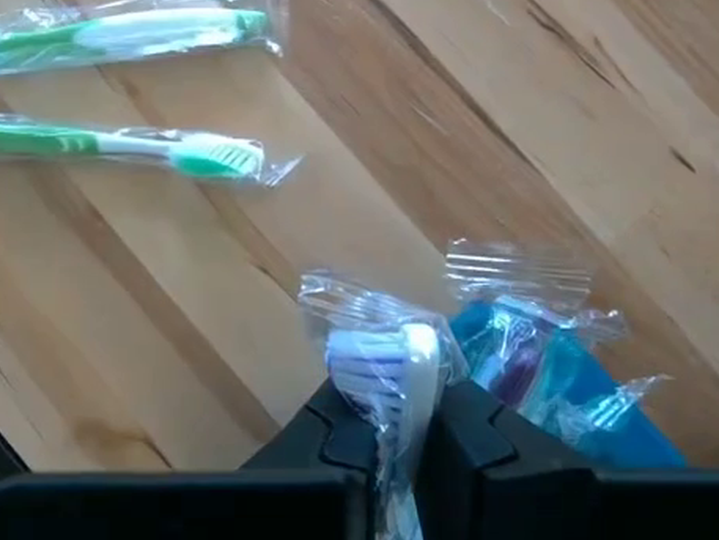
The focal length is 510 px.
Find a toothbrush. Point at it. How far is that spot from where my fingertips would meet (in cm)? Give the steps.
Where the fingertips would meet: at (395, 360), depth ≈ 10.9 cm
Toothbrush: at (134, 35), depth ≈ 19.0 cm
Forward = object depth − fingertip depth = 19.0 − 10.9 = 8.1 cm
Right of the fingertips ≈ -9.0 cm
Down from the fingertips ≈ -10.7 cm
Distance = √(forward² + right² + down²) = √(8.1² + (-9.0)² + (-10.7)²) = 16.2 cm
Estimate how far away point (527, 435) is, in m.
0.065
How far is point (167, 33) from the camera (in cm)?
18.8
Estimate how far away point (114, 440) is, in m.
0.203
